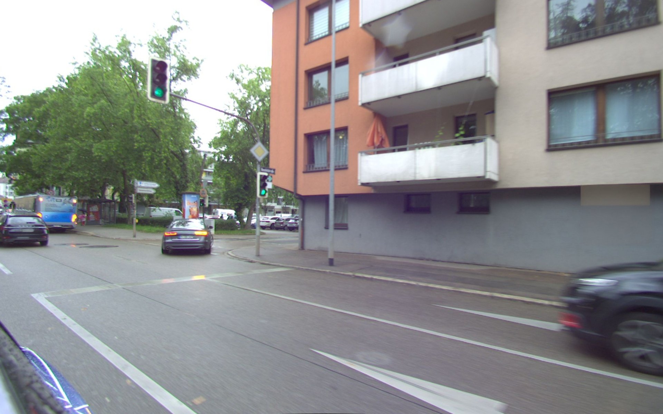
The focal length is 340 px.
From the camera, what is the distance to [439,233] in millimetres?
11624

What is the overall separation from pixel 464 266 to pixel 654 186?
4.95 m

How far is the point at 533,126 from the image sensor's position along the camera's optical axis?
31.8 ft

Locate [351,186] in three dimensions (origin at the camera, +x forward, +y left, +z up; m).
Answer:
(13.41, -0.98, 0.75)

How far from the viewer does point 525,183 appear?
9.77 meters

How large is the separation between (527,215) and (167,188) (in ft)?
90.3

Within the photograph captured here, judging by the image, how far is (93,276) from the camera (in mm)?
8343

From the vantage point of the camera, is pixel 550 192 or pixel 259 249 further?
pixel 259 249

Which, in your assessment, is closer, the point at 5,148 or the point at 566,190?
the point at 566,190

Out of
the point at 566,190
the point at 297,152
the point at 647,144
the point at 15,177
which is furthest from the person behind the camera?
the point at 15,177

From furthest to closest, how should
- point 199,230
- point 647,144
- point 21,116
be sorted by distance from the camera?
point 21,116 → point 199,230 → point 647,144

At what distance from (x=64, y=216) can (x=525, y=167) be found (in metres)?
30.9

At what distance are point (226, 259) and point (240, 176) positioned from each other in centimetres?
2322

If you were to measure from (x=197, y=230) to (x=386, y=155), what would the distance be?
7716 mm

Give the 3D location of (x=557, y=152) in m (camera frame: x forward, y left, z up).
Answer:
(9.29, -6.25, 1.40)

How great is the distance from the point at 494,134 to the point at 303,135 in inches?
303

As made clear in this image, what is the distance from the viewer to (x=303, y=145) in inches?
595

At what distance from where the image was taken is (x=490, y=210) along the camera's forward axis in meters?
10.9

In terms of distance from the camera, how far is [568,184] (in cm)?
915

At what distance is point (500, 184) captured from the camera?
400 inches

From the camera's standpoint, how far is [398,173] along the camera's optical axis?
36.6 feet

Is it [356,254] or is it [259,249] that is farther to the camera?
[259,249]

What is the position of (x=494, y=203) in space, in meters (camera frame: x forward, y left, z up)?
(10.59, -5.16, 0.08)
